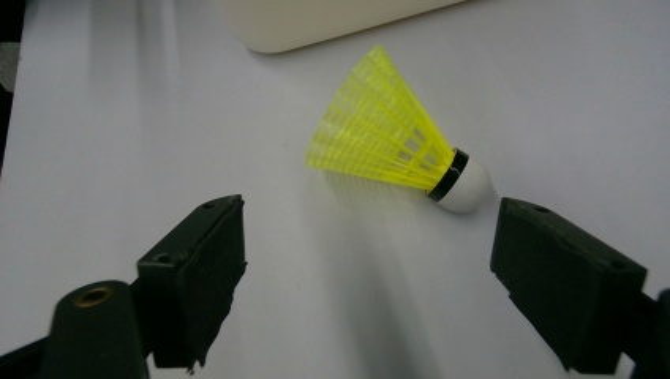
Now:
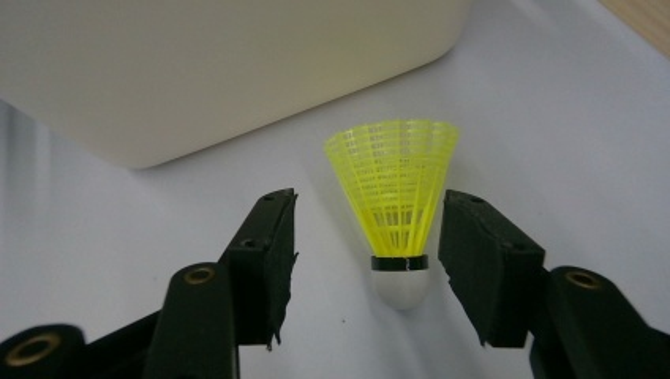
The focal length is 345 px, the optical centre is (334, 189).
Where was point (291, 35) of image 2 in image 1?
out of view
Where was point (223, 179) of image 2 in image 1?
[344, 67]
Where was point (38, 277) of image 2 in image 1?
[172, 140]
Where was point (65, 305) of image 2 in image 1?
[199, 163]
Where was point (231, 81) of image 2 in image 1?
out of view
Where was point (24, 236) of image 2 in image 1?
[156, 107]
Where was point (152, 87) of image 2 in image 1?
out of view
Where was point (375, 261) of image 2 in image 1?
moved
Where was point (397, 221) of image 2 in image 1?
moved
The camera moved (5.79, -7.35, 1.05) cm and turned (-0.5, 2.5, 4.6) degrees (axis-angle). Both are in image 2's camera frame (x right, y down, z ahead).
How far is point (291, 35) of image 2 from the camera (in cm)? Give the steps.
Match in image 1: out of view, so can't triangulate
Estimated depth ≈ 15.4 cm
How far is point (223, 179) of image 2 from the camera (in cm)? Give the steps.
Match in image 1: (344, 67)
Lens distortion: small
With the camera's turn undone = (344, 67) rotated by (0.5, -2.5, -4.6) degrees = (319, 64)
Shift in y = 64 − 179 = -115 px
Pixels from centre = 64 − 189 = -125 px
Depth = (focal length × move down − pixels from centre × move ahead) / shift = (345 × (-7.35) − (-125) × 1.05) / (-115) = (-2535.75 − (-131.25)) / (-115) = -2404.5 / (-115) = 20.9 cm
